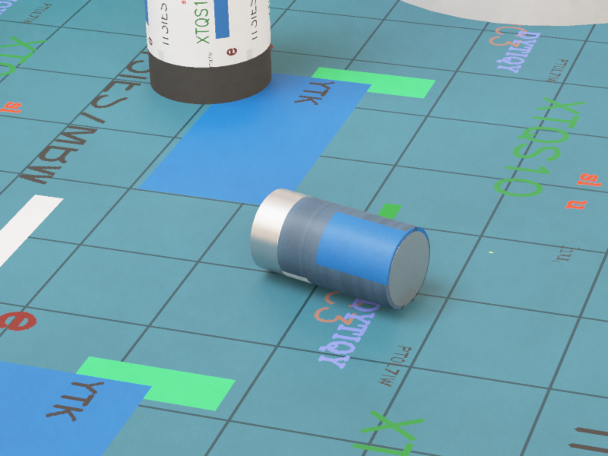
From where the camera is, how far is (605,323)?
617mm

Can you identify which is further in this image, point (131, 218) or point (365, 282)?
point (131, 218)

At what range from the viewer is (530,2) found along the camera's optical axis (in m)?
0.812

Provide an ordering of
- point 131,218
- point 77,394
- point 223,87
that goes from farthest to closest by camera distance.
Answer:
point 223,87
point 131,218
point 77,394

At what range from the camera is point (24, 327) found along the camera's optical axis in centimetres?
62.3

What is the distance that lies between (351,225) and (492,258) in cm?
5.6

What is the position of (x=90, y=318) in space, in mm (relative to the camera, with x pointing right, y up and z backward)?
(-65, -28, -627)

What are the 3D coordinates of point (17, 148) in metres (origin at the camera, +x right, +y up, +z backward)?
(-0.102, 0.028, -0.732)

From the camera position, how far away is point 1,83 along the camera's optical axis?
78.1cm

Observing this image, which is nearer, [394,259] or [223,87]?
[394,259]

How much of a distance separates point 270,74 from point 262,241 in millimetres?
156

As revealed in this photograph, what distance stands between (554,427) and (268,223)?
0.117 meters

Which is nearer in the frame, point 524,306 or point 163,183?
point 524,306

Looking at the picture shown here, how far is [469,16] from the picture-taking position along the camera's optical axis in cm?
82.4

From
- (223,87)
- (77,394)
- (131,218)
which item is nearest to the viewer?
(77,394)

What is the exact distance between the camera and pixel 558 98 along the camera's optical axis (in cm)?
75.7

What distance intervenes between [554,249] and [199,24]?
16.7cm

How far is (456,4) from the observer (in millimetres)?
824

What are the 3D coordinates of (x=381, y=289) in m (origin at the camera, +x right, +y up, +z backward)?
(0.023, -0.018, -0.615)

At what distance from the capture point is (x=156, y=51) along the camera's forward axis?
76.0 centimetres

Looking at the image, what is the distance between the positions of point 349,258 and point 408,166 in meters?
0.101

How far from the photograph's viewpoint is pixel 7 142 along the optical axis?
0.736 m

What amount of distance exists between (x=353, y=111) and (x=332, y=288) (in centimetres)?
13.7
